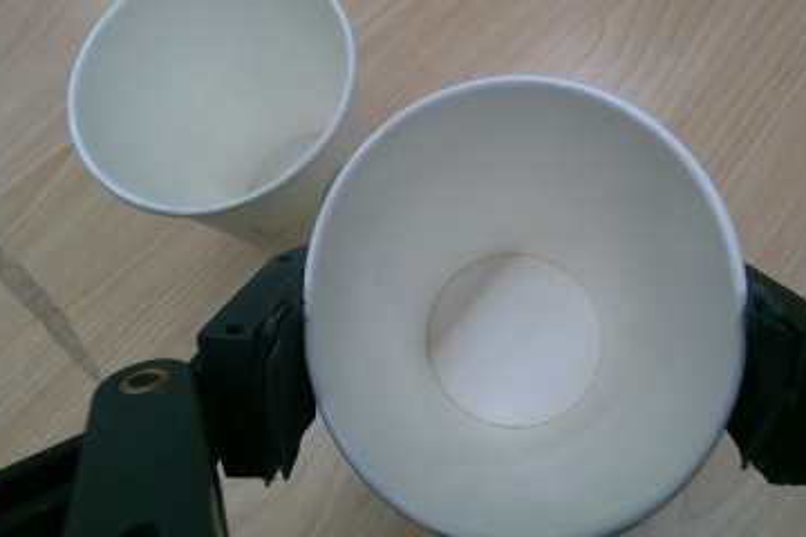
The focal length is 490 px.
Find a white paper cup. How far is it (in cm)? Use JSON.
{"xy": [527, 285], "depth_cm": 14.2}
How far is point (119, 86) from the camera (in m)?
0.129
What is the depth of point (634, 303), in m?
0.106
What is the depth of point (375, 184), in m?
0.089
